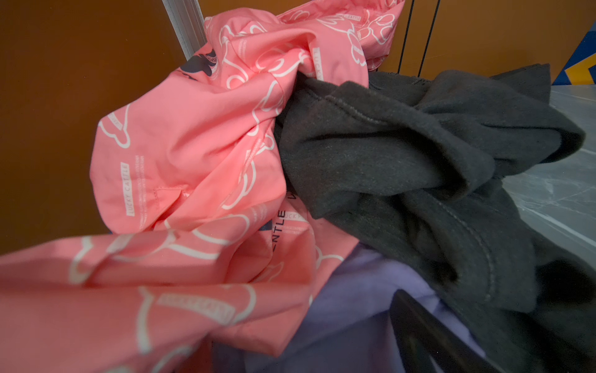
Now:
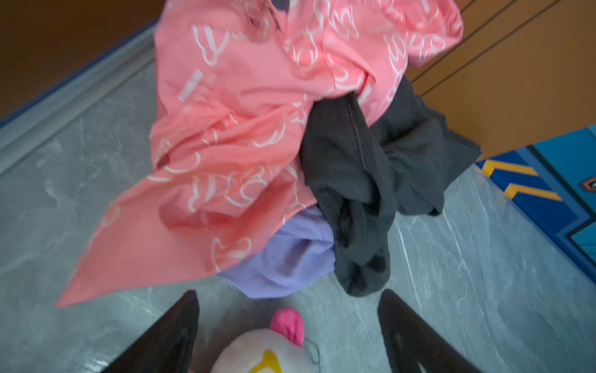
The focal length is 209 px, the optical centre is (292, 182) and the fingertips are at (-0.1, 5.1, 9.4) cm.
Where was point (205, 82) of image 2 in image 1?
[136, 172]
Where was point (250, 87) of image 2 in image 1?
[177, 137]
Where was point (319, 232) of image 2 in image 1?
[391, 285]
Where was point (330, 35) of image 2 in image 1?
[240, 42]
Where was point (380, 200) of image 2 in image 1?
[450, 160]
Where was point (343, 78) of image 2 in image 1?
[279, 65]
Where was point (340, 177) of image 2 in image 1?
[354, 169]
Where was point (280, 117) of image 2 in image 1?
[242, 157]
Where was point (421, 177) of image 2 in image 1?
[488, 106]
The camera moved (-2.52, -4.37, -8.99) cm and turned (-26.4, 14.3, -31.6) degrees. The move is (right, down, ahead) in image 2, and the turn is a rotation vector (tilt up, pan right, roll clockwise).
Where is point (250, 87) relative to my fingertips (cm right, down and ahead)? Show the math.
Match in image 1: (177, 137)
Lens distortion: small
Without the rotation = (177, 137) rotated by (26.4, -14.3, 31.6) degrees = (139, -127)
Disparity in y = -127 − 87 = -214 px
Pixels from centre = -127 − 182 = -309 px
Depth = (focal length × move down − pixels from centre × move ahead) / disparity = (209 × (-4.37) − (-309) × (-8.99)) / (-214) = (-913.33 − 2777.91) / (-214) = -3691.24 / (-214) = 17.2 cm
Right of the camera ≈ -3.4 cm
Down from the camera ≈ -7.4 cm
Offset = (right, down, depth) − fingertips = (-3.4, -7.4, 17.2) − (-0.1, 5.1, 9.4) = (-3.3, -12.5, 7.8) cm
Between the fingers? no
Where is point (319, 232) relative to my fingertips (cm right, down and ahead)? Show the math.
Match in image 1: (391, 285)
Lens distortion: small
Without the rotation = (391, 285) rotated by (26.4, -14.3, 31.6) degrees = (294, 199)
Disparity in y = 199 − 232 = -33 px
Pixels from centre = 199 − 182 = 17 px
Depth = (focal length × move down − pixels from centre × move ahead) / disparity = (209 × (-4.37) − 17 × (-8.99)) / (-33) = (-913.33 − (-152.83)) / (-33) = -760.5 / (-33) = 23.0 cm
Right of the camera ≈ 3.0 cm
Down from the camera ≈ 5.1 cm
Offset = (right, down, depth) − fingertips = (3.0, 5.1, 23.0) − (-0.1, 5.1, 9.4) = (3.1, 0.0, 13.6) cm
Between the fingers? no
